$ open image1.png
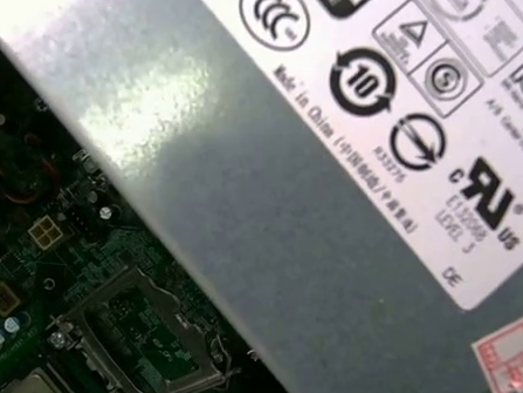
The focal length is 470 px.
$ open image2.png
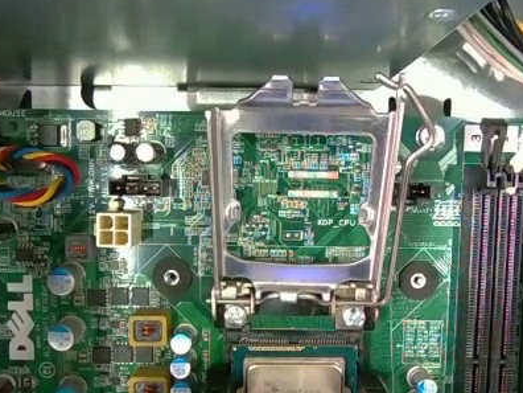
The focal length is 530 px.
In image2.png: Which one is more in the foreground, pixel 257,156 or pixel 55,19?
Between pixel 257,156 and pixel 55,19, the one closer to the camera is pixel 55,19.
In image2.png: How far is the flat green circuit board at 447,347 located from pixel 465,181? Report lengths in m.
distance from the flat green circuit board at 447,347 to pixel 465,181 is roughly 0.051 m
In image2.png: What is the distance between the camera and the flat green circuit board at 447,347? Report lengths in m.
Relative to the camera, the flat green circuit board at 447,347 sits at a depth of 0.158 m.
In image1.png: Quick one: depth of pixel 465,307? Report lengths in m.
Pixel 465,307 lies at roughly 0.048 m from the camera.
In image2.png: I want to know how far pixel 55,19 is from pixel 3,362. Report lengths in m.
In the real scene, pixel 55,19 and pixel 3,362 are separated by 0.113 m, point to point.
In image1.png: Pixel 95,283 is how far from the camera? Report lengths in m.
The depth of pixel 95,283 is 0.180 m.
